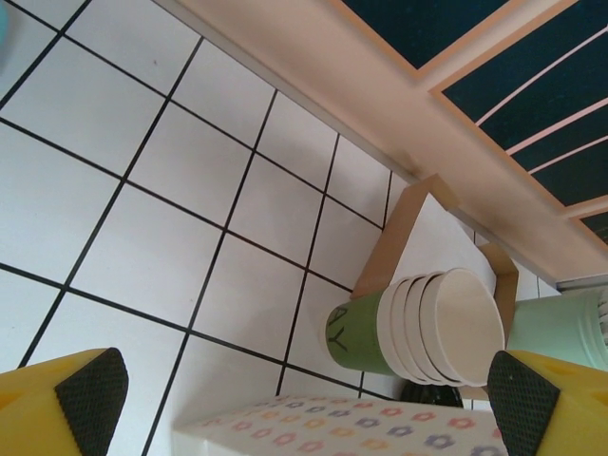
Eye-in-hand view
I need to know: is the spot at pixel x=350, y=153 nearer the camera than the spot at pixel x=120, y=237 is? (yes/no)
no
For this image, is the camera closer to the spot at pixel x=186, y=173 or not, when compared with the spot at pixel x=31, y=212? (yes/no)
no
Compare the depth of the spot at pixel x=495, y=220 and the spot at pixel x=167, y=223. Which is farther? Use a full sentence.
Measured from the camera, the farther of the spot at pixel x=495, y=220 and the spot at pixel x=167, y=223 is the spot at pixel x=495, y=220.
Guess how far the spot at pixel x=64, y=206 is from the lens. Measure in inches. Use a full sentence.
Measured from the camera, the spot at pixel x=64, y=206 is 11.4 inches away.
